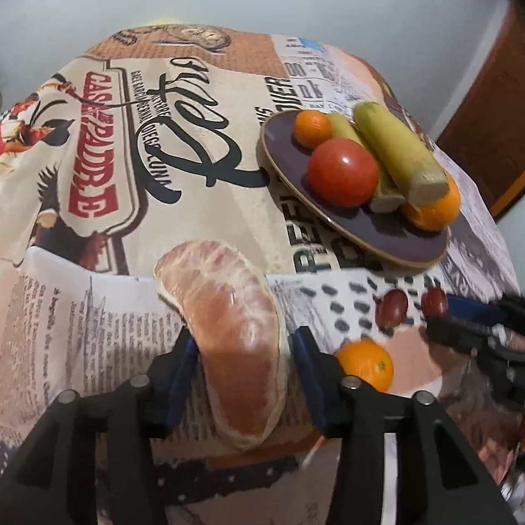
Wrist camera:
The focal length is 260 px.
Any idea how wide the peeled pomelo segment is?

4.0cm

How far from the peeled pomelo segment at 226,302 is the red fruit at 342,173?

10.5cm

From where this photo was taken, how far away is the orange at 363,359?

10.5cm

